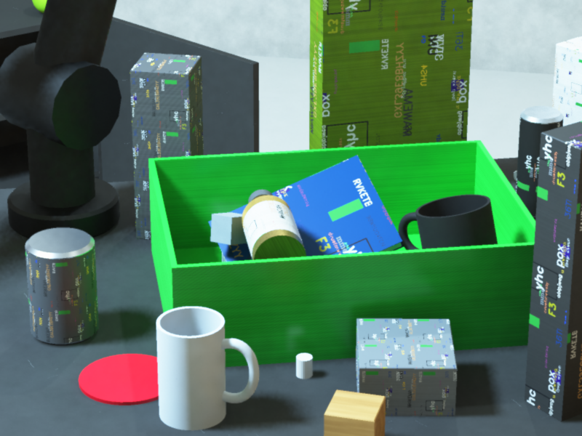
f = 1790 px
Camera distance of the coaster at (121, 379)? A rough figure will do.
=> 1.9 m
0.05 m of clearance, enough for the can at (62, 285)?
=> no
